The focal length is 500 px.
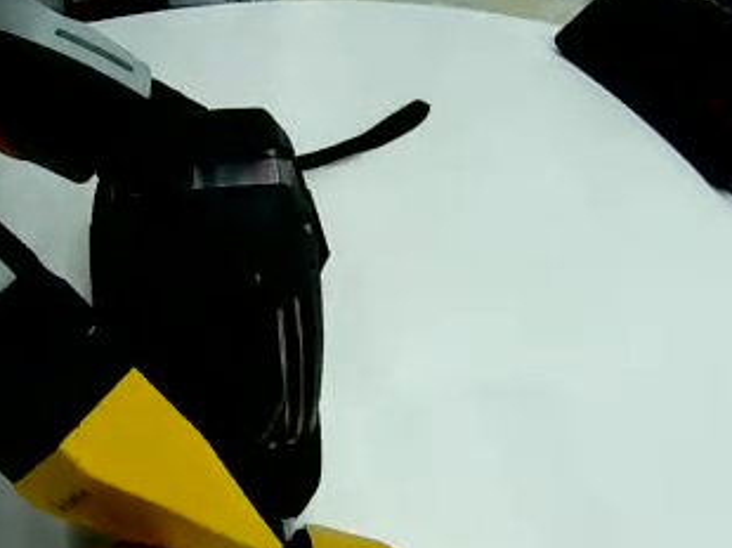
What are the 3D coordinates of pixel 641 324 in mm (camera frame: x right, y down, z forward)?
(119, 20, 190)

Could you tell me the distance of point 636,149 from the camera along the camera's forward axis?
0.946ft

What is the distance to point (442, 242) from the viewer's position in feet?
0.659

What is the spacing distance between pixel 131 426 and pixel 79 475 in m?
0.011

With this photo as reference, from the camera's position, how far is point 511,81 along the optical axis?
32.1 centimetres

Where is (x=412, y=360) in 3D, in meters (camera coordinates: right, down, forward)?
(0.016, 0.028, 0.164)

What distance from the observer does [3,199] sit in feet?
0.656

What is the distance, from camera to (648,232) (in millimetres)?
231

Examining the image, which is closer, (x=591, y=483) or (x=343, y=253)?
(x=591, y=483)

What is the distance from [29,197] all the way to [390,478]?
0.682ft

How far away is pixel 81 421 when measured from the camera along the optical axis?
6.1 centimetres

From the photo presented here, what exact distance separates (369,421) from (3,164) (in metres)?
0.237

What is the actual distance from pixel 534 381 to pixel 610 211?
0.393 feet

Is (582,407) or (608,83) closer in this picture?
(582,407)

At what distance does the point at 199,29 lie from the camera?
360mm

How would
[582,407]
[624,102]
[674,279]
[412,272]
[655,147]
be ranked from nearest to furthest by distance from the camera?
1. [582,407]
2. [412,272]
3. [674,279]
4. [655,147]
5. [624,102]

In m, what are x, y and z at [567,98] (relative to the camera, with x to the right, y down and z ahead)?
(0.147, -0.120, 0.318)

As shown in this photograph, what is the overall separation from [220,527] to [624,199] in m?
0.252

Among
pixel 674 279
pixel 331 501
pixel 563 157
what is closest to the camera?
pixel 331 501

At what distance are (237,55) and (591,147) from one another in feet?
0.795

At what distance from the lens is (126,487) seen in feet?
0.212

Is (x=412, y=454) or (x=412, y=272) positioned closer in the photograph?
(x=412, y=454)

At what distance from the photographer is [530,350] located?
172mm
